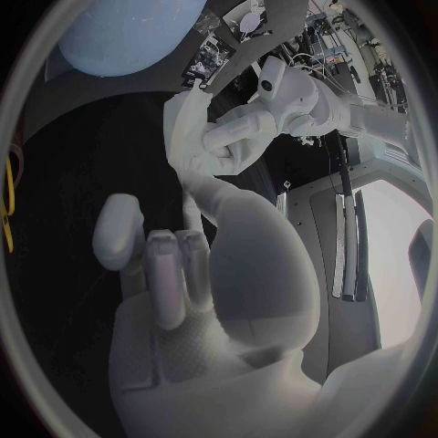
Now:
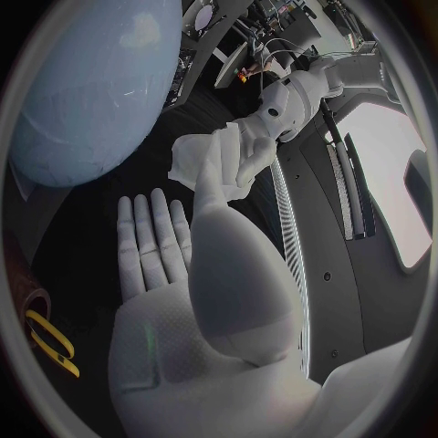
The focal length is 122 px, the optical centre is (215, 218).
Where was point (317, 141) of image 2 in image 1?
[328, 197]
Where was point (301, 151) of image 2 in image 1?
[310, 201]
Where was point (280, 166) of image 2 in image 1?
[286, 208]
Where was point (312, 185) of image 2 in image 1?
[311, 237]
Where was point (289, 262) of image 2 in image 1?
hidden
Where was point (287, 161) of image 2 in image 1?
[294, 205]
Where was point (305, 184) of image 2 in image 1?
[304, 234]
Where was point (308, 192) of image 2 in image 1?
[306, 243]
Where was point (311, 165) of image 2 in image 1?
[316, 218]
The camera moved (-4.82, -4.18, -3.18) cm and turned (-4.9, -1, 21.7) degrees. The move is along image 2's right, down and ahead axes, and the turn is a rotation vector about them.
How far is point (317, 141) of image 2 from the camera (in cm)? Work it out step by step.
Same point in image 1: (328, 197)
Lens distortion: too large to triangulate
Estimated depth ≈ 162.7 cm
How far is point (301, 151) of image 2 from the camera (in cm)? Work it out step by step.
Same point in image 1: (310, 201)
Lens distortion: too large to triangulate
Estimated depth ≈ 189.5 cm
